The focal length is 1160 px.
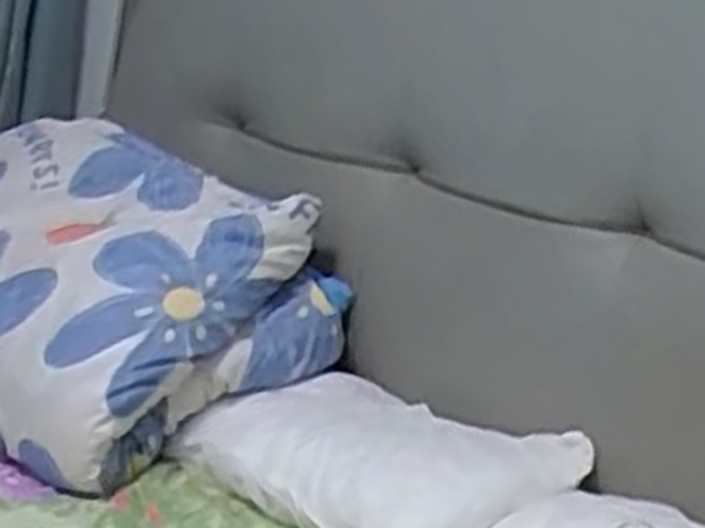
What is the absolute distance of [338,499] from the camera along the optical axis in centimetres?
122.4

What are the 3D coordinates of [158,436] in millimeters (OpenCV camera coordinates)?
(-230, 204, 1364)

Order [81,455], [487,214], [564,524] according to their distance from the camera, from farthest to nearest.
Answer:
[487,214]
[81,455]
[564,524]

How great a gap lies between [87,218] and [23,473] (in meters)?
0.348

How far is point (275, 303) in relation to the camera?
1436 mm

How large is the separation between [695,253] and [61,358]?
709 millimetres

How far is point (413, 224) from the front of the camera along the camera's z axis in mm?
1490

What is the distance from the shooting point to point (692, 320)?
1239 millimetres

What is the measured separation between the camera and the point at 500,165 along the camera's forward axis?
160.4 centimetres

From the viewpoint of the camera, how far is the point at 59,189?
158.8cm

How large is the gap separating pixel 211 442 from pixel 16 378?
0.241 m

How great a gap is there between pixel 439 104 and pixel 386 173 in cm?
22.2

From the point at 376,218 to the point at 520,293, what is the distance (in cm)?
24.1

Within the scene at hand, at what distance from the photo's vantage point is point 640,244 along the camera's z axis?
1.262 metres

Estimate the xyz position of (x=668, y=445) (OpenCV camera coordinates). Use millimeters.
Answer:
(337, 194, 1267)

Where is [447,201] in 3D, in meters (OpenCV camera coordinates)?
(0.119, -0.079, 1.477)

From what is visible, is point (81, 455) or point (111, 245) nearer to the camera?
point (81, 455)

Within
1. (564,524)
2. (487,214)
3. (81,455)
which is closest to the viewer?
(564,524)

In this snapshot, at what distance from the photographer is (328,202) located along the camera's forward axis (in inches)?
61.03

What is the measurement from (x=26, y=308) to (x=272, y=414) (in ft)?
1.059

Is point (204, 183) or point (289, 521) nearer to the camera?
point (289, 521)

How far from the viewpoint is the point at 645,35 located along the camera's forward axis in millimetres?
1372

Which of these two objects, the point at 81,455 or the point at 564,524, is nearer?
the point at 564,524
